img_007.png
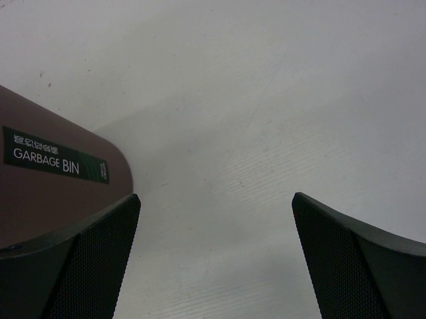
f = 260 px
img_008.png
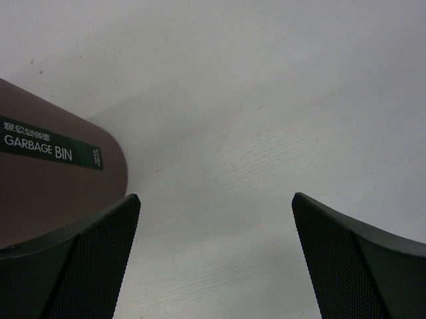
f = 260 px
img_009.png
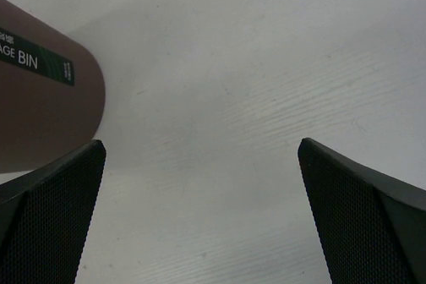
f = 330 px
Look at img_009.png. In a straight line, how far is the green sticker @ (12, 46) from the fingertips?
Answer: 18.8 cm
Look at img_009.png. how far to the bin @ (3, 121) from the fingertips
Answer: 17.8 cm
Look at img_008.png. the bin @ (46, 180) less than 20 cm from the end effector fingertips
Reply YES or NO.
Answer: YES
